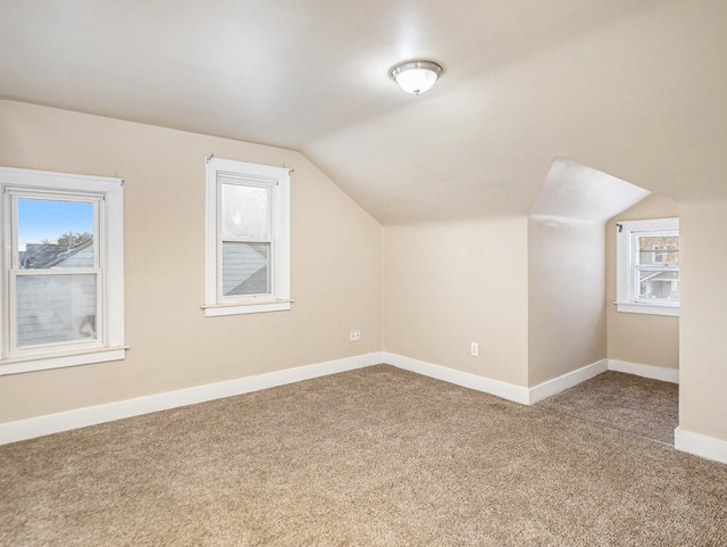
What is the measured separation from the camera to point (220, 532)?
2.05 meters

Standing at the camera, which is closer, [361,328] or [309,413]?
[309,413]

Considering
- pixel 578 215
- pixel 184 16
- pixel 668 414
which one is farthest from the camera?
pixel 578 215

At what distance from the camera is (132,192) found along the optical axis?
348 cm

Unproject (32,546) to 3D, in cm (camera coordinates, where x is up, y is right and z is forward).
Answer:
(-123, -149, 196)

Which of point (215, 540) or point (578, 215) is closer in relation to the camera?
point (215, 540)

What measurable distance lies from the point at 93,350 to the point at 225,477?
5.21 ft

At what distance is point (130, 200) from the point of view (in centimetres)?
347

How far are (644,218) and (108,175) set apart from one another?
503cm

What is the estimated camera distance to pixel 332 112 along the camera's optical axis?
124 inches

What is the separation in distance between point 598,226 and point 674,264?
82 cm

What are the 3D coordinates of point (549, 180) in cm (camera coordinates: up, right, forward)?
(70, 140, 329)

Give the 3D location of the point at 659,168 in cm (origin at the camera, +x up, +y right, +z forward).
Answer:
(65, 184, 271)

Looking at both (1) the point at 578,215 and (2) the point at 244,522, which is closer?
(2) the point at 244,522

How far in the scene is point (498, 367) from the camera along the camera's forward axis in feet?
13.2

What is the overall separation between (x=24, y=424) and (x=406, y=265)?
3601 mm

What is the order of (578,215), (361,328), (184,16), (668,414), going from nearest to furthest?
(184,16)
(668,414)
(578,215)
(361,328)

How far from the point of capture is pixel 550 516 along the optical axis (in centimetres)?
215

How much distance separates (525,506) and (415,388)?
2.01m

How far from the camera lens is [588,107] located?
2.47m

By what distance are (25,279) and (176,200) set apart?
1212mm

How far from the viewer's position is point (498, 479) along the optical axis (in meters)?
2.52

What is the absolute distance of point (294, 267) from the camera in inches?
175
